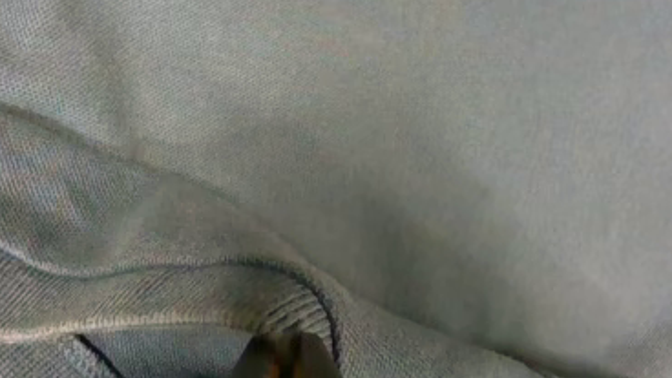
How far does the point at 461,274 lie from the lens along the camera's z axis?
219mm

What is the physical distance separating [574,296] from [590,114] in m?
0.07

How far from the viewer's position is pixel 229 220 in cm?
17.2

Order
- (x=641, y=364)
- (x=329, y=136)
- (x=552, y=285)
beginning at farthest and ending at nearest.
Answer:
(x=641, y=364)
(x=552, y=285)
(x=329, y=136)

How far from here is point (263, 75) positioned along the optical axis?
0.585 ft

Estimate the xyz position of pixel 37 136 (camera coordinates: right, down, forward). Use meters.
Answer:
(-0.077, -0.014, 0.146)

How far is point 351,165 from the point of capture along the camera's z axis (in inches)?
7.73

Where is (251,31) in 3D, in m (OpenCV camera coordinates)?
(-0.026, -0.047, 0.175)

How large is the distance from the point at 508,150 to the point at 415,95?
43 millimetres

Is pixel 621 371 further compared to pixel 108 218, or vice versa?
pixel 621 371

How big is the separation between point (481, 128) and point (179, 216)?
0.11 meters

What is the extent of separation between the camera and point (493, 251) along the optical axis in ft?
0.73

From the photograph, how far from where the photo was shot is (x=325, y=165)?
0.631 feet

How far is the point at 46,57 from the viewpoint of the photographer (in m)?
0.15

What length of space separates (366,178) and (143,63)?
0.08 metres

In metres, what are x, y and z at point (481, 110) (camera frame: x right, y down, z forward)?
(0.051, -0.028, 0.213)

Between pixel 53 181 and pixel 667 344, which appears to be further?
pixel 667 344

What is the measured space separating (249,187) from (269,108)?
0.082 ft

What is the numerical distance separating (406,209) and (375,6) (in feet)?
0.23

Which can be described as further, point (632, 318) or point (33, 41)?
point (632, 318)

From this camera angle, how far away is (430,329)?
0.21 meters

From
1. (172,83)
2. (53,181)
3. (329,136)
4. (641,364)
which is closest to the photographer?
(53,181)

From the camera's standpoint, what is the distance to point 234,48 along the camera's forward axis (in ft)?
0.57
